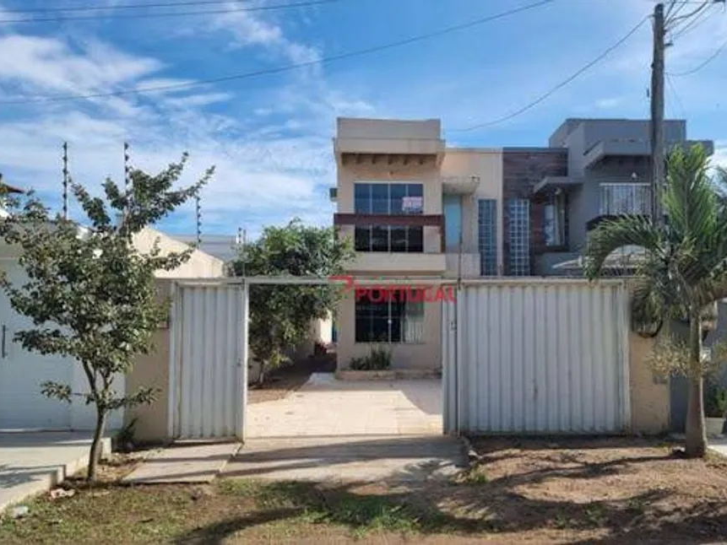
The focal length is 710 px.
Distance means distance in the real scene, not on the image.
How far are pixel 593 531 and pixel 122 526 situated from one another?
414 centimetres

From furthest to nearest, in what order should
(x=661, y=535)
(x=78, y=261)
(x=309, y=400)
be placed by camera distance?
(x=309, y=400) → (x=78, y=261) → (x=661, y=535)

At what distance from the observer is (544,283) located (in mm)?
10347

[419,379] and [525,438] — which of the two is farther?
[419,379]

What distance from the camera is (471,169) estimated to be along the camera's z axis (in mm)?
24040

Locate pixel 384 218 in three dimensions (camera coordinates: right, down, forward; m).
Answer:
(0.65, -1.68, 21.70)

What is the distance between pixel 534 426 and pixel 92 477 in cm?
598

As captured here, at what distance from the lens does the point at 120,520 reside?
648cm

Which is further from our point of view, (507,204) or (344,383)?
(507,204)

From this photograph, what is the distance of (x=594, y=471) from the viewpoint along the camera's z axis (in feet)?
26.4

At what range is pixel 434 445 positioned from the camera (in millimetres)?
9631

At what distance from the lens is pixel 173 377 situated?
9.93 metres

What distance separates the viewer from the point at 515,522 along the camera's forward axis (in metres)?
6.31

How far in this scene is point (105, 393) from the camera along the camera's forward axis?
783cm

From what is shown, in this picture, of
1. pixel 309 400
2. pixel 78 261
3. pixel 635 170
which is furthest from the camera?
pixel 635 170

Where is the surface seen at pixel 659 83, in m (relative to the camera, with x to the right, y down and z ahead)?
(5.68, -3.62, 13.54)

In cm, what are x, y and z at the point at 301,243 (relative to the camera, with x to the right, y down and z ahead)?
(-165, -77, 1864)

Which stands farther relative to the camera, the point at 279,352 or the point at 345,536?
the point at 279,352

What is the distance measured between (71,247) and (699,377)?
293 inches

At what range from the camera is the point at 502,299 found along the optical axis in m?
10.4

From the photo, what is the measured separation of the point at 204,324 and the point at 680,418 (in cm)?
702

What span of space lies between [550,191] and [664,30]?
1112cm

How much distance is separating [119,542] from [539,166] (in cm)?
2163
